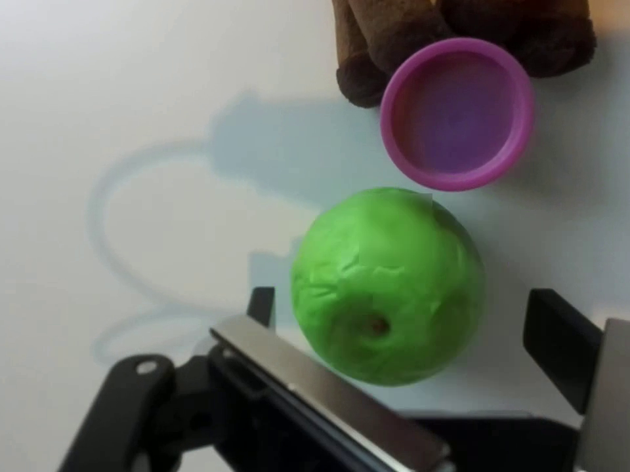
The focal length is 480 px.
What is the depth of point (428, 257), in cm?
15.3
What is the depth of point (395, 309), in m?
0.152
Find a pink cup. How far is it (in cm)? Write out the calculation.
Pixel: (457, 113)
Edge pixels: (380, 114), (533, 114)
Apparent span = 533 - 380 = 153 px
True span ≈ 4.8 cm
Distance from the camera = focal length · true span / apparent span = 480 · 4.8 / 153 = 15.1 cm
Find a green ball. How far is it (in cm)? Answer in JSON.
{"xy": [386, 282], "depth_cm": 15.1}
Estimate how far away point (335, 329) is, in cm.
16.0
